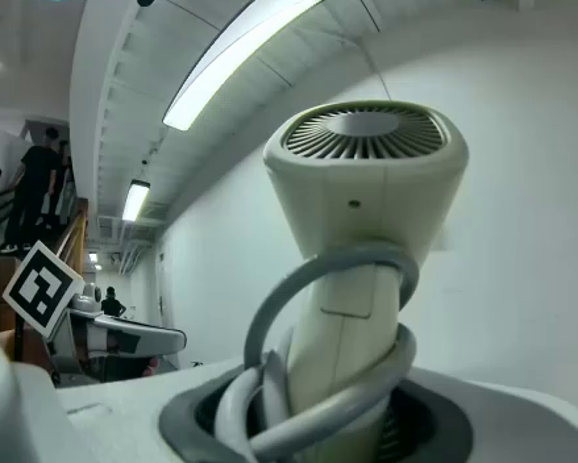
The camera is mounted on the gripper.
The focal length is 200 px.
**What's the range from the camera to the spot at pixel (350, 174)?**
6.2 cm.

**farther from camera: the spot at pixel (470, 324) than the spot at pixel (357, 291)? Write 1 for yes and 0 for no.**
1

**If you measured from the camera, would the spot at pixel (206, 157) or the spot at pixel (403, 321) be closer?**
The spot at pixel (403, 321).

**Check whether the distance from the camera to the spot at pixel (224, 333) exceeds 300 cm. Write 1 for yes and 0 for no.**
0

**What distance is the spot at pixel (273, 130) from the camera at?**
147.6 cm.

